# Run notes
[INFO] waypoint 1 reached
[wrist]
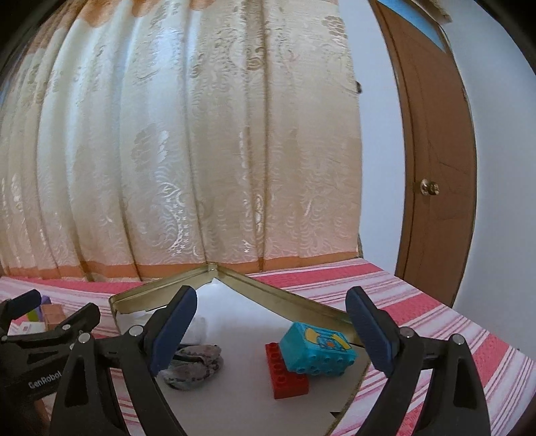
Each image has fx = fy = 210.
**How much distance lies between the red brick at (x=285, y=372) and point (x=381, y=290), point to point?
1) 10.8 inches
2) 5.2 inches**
1

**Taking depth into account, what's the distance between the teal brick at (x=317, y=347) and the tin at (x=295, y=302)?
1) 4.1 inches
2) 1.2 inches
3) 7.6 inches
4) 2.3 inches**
1

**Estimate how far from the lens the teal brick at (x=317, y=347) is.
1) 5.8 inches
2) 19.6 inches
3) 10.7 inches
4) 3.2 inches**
1

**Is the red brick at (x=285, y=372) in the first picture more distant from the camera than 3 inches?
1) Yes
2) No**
1

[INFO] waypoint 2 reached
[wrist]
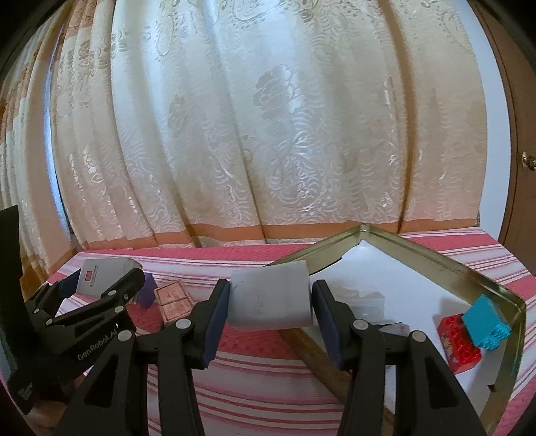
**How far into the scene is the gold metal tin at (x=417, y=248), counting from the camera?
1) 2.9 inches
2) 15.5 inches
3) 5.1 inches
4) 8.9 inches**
4

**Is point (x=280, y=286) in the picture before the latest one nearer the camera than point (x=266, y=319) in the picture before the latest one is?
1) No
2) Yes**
1

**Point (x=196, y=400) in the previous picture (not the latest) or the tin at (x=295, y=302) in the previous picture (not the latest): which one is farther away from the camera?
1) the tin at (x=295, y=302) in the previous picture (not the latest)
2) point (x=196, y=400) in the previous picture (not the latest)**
1

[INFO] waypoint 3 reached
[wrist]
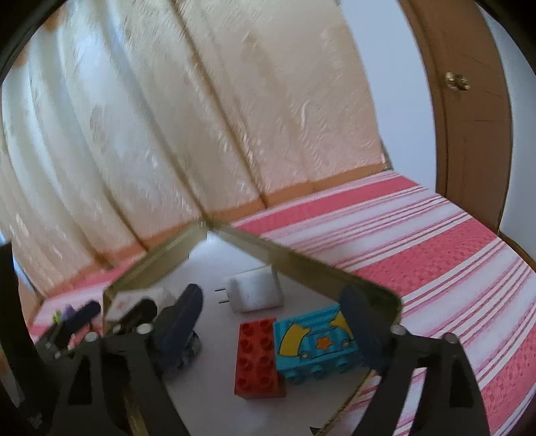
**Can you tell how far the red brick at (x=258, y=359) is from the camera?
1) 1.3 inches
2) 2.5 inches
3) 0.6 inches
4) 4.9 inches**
4

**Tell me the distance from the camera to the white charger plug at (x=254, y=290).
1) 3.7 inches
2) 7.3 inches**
2

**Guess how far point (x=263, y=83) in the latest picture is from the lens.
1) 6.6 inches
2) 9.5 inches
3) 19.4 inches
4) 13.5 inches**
2

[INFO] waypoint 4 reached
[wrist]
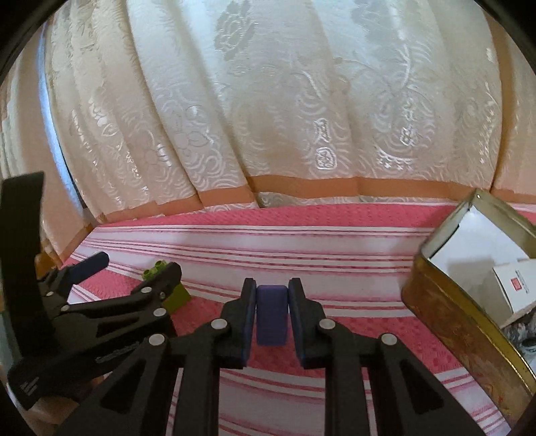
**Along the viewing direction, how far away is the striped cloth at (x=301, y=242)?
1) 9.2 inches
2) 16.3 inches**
1

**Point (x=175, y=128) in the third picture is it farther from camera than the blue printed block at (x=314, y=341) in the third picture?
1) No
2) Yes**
2

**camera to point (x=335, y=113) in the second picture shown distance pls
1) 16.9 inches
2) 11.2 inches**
2

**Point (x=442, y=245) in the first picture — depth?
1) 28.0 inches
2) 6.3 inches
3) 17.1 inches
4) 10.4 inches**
1

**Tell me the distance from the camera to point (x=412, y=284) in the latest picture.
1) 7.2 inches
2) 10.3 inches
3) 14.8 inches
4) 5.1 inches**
4

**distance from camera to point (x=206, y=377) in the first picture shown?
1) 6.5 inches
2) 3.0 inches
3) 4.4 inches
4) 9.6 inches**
1

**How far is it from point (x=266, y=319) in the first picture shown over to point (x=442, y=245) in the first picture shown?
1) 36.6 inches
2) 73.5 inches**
1

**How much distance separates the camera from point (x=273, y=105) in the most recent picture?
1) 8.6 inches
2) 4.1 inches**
1

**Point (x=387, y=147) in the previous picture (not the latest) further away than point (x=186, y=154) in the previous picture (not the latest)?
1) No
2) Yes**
2

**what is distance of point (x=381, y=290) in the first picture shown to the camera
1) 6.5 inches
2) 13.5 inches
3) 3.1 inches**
2

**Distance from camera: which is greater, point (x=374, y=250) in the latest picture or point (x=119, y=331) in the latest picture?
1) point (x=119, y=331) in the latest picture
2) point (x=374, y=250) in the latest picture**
2

